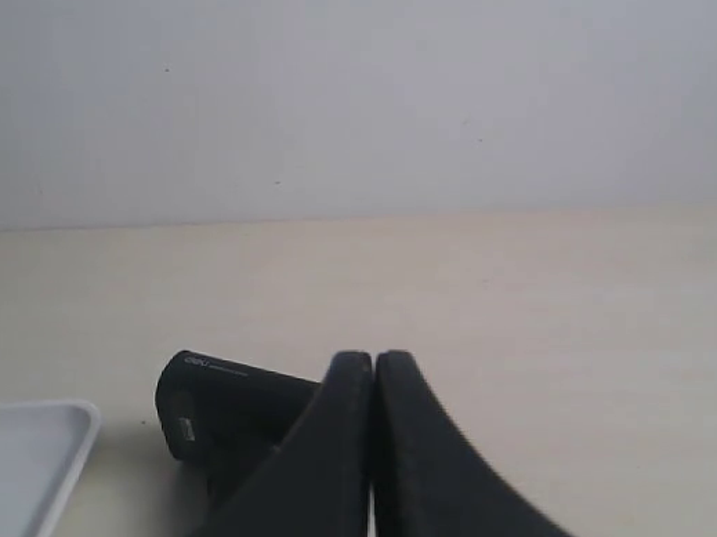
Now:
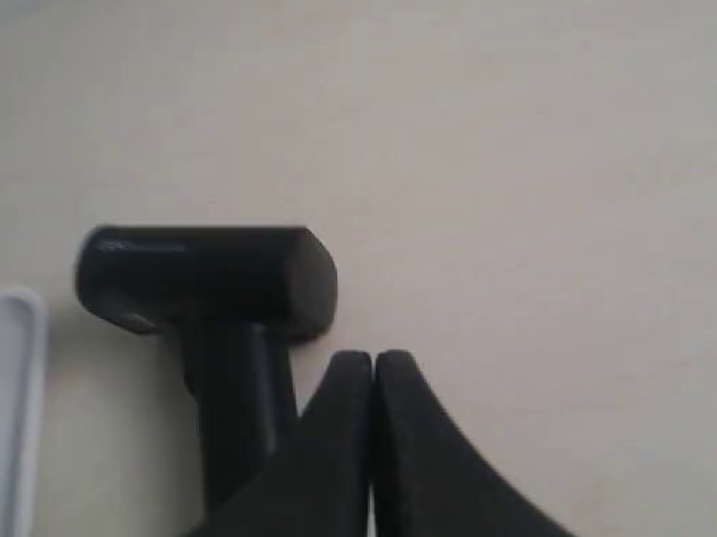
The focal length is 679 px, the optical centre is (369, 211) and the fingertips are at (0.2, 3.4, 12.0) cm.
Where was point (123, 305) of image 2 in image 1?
[184, 410]
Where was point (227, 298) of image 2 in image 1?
[265, 415]
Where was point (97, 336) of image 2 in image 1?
[133, 454]
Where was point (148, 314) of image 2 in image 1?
[197, 427]
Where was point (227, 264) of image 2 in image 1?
[274, 388]
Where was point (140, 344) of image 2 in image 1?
[166, 468]
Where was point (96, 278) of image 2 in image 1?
[174, 381]
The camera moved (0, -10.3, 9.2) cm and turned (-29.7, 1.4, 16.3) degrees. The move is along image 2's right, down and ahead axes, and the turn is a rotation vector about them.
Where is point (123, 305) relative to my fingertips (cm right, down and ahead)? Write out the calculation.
In image 1: (184, 410)
Lens distortion: small
Corrected for the turn = (184, 410) rotated by (29.7, -1.4, -16.3) degrees = (184, 100)
Shift in y = 100 - 305 = -205 px
Pixels from centre = 100 - 211 = -111 px
Depth = (focal length * move down - pixels from centre * move ahead) / shift = (679 * (-10.3) - (-111) * 9.2) / (-205) = (-6993.7 - (-1021.2)) / (-205) = -5972.5 / (-205) = 29.1 cm
Right of the camera = (x - centre x) * depth / focal length = (123 - 369) * 29.1 / 679 = -10.5 cm
Down from the camera = (y - centre y) * depth / focal length = (305 - 211) * 29.1 / 679 = 4.0 cm
From the fingertips = (right, down, depth) - fingertips = (-10.5, 4.0, 29.1) - (0.2, 3.4, 12.0) = (-10.7, 0.6, 17.1) cm
Between the fingers? no
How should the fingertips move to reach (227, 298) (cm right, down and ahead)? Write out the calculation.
In image 1: (265, 415)
Lens distortion: small
Corrected for the turn = (265, 415) rotated by (29.7, -1.4, -16.3) degrees = (261, 83)
Shift in y = 83 - 298 = -215 px
Pixels from centre = 83 - 211 = -128 px
Depth = (focal length * move down - pixels from centre * move ahead) / shift = (679 * (-10.3) - (-128) * 9.2) / (-215) = (-6993.7 - (-1177.6)) / (-215) = -5816.1 / (-215) = 27.1 cm
Right of the camera = (x - centre x) * depth / focal length = (227 - 369) * 27.1 / 679 = -5.7 cm
Down from the camera = (y - centre y) * depth / focal length = (298 - 211) * 27.1 / 679 = 3.5 cm
From the fingertips = (right, down, depth) - fingertips = (-5.7, 3.5, 27.1) - (0.2, 3.4, 12.0) = (-5.9, 0.1, 15.1) cm
Between the fingers? no
